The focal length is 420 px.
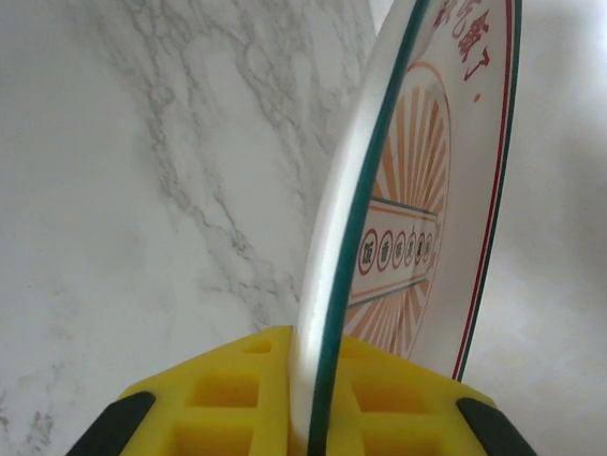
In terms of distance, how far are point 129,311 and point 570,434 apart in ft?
1.408

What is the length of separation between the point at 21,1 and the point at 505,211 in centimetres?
33.8

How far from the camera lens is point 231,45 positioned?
19.7 cm

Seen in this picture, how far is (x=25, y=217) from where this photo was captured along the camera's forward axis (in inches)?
4.73

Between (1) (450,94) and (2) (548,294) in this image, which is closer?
(1) (450,94)

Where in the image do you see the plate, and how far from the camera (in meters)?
(412, 233), 0.148 meters

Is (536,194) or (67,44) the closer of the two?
(67,44)

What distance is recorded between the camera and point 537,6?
0.279 meters

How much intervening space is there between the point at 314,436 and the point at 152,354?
4.32 inches

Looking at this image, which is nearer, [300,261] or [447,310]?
[447,310]

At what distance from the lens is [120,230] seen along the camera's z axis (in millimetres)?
144

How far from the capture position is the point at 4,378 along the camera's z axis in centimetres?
11.4

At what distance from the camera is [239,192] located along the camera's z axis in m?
0.195

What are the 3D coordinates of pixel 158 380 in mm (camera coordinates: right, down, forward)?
(-24, 25, 68)

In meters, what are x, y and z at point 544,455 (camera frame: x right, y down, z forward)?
(0.239, 0.226, 0.418)

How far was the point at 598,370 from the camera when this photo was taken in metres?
0.355

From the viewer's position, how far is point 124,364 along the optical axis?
0.142 meters
